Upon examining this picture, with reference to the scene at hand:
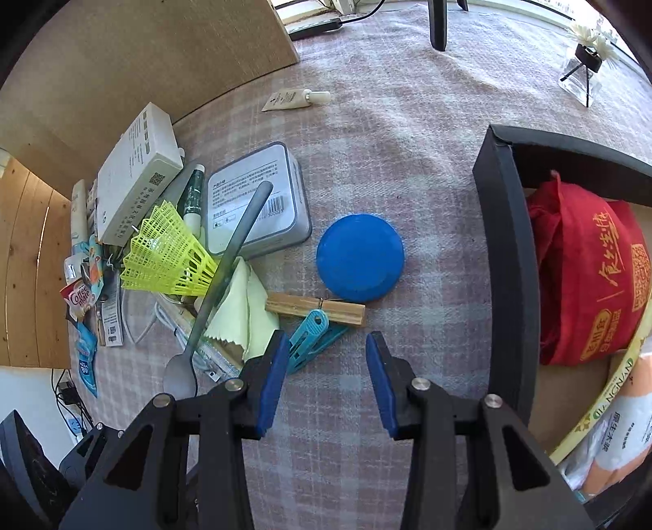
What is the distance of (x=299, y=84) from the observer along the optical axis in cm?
18.6

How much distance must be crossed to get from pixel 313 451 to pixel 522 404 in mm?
131

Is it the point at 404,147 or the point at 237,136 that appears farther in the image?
the point at 237,136

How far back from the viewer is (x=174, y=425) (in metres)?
0.06

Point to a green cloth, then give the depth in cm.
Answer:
(241, 310), 12.3 cm

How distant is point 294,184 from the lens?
14.4cm

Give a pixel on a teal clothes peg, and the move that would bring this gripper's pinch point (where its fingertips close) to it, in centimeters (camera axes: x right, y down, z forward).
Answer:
[312, 338], offset (-0.8, -0.2, -0.5)

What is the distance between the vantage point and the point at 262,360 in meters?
0.09

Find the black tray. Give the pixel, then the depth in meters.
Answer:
[505, 245], 0.096 meters

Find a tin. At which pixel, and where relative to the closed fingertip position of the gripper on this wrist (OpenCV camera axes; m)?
(234,179), offset (-0.064, -0.099, 0.026)

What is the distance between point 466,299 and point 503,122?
5.41 inches

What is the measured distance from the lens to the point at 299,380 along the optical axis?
0.15m

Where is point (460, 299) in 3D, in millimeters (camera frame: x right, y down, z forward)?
(75, 15, 127)

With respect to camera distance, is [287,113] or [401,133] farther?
[287,113]

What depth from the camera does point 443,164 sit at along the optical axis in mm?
138

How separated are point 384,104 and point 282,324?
0.18 meters

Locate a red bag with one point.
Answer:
[587,277]

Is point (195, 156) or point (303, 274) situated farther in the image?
point (195, 156)

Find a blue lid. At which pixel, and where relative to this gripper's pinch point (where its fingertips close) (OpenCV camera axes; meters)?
(361,259), offset (0.017, -0.043, 0.005)

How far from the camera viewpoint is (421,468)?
4.3cm

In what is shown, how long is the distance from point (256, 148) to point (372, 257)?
5.41 inches

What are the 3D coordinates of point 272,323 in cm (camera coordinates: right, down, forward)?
(-3.2, 3.1, 14.5)

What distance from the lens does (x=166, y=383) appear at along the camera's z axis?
141 millimetres
